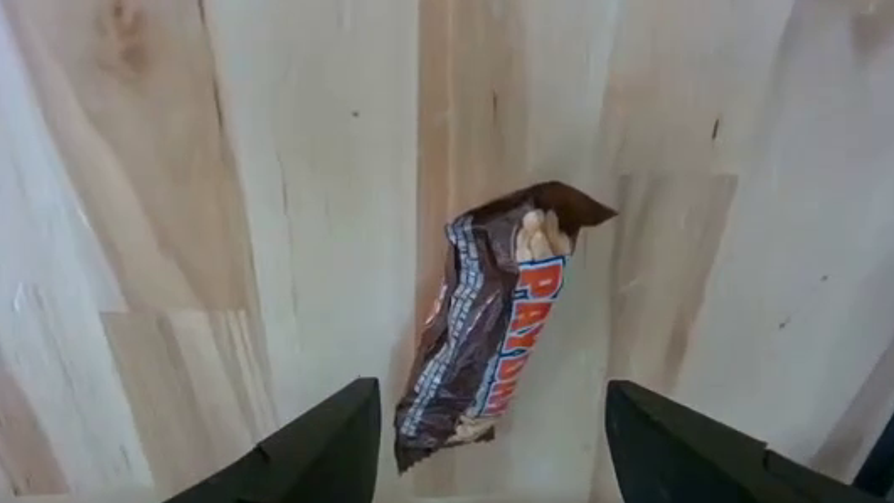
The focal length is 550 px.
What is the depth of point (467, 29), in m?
0.127
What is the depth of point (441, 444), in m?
0.170
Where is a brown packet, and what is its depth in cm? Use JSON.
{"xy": [510, 236], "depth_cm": 12.9}
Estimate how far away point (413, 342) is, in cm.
17.0
